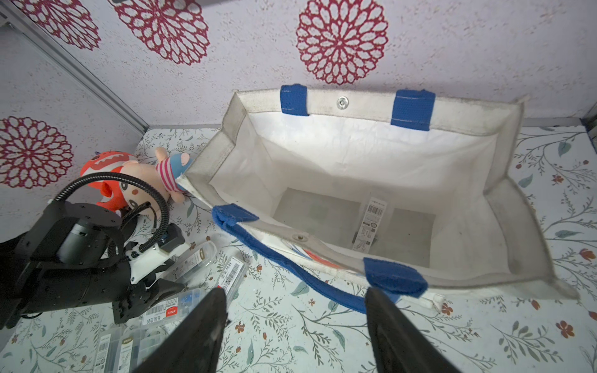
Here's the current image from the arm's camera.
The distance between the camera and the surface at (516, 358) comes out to two hundred sixty-three millimetres.
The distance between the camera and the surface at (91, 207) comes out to two hundred seventy-seven millimetres.
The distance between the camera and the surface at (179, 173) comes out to five hundred millimetres.
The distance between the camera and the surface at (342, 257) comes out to one hundred sixty-three millimetres.
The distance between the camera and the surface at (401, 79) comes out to four hundred twenty-eight millimetres.
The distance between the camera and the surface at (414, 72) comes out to four hundred eleven millimetres.
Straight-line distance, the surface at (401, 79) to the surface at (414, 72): twenty-three millimetres.
